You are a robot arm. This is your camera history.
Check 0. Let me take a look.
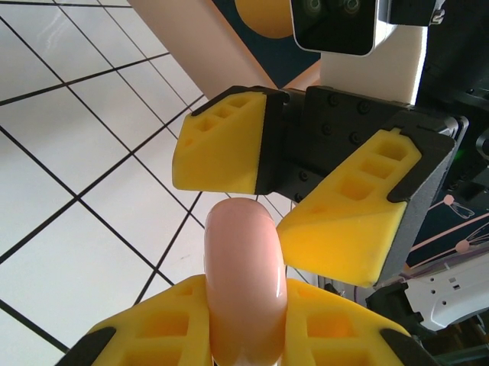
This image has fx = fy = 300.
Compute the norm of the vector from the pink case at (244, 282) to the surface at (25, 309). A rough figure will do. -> 204 mm.
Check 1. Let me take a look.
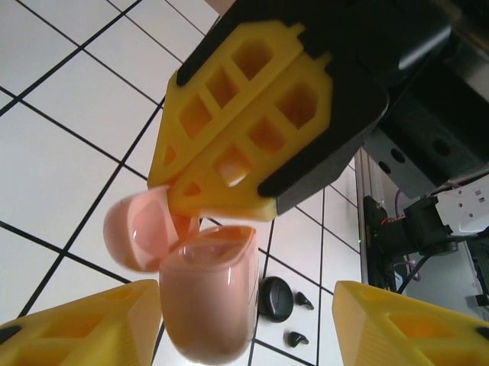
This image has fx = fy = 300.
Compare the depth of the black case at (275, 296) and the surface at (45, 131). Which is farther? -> The black case at (275, 296).
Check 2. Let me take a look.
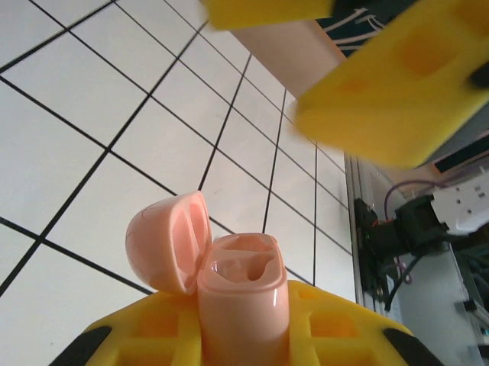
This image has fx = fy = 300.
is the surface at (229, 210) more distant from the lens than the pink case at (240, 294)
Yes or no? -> Yes.
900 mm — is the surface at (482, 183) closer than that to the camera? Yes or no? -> Yes.
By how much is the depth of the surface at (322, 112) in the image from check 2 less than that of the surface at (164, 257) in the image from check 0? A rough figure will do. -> 244 mm.
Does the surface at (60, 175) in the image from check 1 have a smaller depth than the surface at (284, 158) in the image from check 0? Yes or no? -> No.
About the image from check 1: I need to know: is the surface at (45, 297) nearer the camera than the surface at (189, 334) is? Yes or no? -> No.
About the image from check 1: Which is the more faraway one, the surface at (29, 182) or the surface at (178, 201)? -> The surface at (29, 182).
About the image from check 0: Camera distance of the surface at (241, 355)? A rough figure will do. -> 68 mm.
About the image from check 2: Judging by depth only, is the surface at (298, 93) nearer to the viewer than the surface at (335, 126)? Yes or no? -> No.
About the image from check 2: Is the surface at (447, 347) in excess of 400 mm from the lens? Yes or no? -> Yes.
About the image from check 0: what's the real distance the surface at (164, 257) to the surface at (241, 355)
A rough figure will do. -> 262 mm.
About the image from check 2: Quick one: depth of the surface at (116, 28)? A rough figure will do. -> 357 mm.
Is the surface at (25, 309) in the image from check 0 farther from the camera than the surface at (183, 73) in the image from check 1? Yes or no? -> Yes.
